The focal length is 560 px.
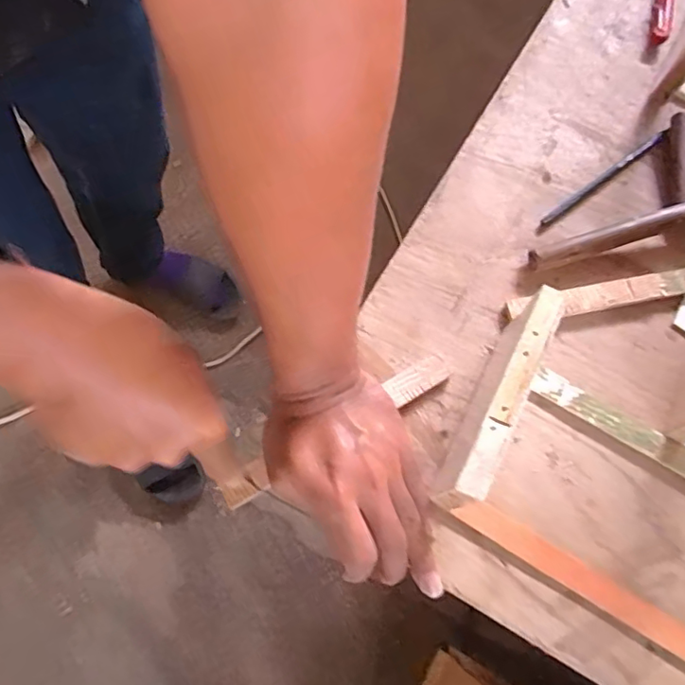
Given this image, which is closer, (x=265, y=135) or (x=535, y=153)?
(x=265, y=135)

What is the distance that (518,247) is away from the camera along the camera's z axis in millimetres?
471

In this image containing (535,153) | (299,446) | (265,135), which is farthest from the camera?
(535,153)

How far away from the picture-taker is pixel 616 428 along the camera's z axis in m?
0.43

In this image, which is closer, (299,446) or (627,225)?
(299,446)

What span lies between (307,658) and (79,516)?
493mm

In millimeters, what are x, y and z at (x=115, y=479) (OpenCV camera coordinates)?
(-435, 262, 1083)

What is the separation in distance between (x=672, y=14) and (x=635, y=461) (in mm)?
432

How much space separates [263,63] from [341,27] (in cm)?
3.2

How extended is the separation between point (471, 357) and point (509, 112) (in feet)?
0.78

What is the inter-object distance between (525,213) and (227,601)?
860 millimetres

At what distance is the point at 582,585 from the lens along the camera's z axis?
15.37 inches

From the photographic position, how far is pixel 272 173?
23.7 centimetres

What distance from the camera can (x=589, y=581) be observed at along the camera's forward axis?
392mm

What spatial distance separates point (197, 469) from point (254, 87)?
39.11 inches

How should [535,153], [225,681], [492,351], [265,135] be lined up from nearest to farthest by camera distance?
[265,135], [492,351], [535,153], [225,681]

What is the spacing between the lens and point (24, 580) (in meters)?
1.02

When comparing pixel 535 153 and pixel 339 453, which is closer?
pixel 339 453

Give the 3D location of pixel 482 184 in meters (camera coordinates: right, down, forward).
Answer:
(0.122, -0.138, 0.493)

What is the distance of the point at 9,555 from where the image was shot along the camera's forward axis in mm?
1032

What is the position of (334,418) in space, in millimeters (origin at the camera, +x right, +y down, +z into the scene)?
(-5, 51, 375)

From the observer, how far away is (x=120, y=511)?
1.06 m

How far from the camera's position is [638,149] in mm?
506
